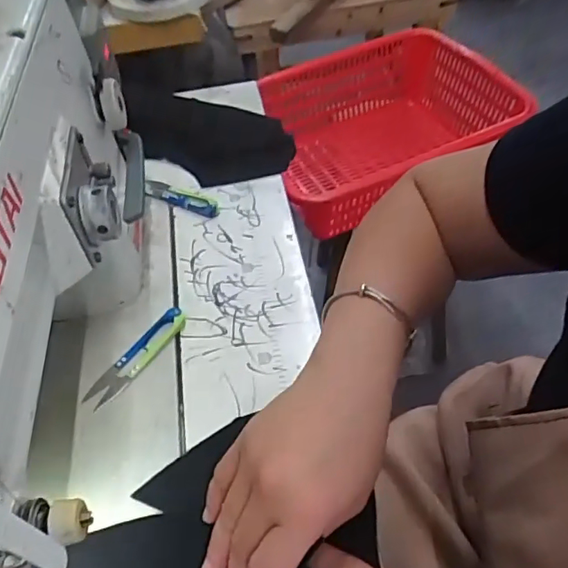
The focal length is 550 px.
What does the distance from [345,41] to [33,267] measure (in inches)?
45.53

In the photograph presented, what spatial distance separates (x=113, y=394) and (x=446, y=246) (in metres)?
0.277

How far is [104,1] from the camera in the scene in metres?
0.713

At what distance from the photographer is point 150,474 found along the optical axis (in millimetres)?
380

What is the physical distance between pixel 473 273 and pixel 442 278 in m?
0.032

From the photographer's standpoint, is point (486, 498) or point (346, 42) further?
point (346, 42)

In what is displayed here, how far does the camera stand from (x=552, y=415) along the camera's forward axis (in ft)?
0.998

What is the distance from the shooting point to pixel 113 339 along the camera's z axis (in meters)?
0.470

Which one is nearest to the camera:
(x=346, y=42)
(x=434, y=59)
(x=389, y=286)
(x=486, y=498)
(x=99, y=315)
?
(x=486, y=498)

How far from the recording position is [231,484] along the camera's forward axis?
30.7cm

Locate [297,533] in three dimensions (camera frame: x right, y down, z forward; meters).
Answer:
(0.007, 0.124, 0.271)

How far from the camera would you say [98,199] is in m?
0.338

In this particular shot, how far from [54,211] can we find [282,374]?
0.206 meters

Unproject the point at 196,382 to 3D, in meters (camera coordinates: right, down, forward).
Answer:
(-0.069, 0.077, 0.428)

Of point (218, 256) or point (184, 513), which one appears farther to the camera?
point (218, 256)

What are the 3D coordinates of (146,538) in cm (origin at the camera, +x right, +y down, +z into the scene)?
(-8.8, 16.3, 34.9)

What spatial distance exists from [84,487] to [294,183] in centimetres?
66.3

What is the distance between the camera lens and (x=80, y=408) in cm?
41.6

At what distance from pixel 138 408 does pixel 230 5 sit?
114.8 centimetres

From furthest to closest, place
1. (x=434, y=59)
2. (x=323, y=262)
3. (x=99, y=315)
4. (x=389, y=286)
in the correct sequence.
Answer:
(x=323, y=262), (x=434, y=59), (x=99, y=315), (x=389, y=286)

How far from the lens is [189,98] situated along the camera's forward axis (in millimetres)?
674

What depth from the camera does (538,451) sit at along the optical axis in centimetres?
30.9

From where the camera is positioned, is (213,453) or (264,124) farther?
(264,124)
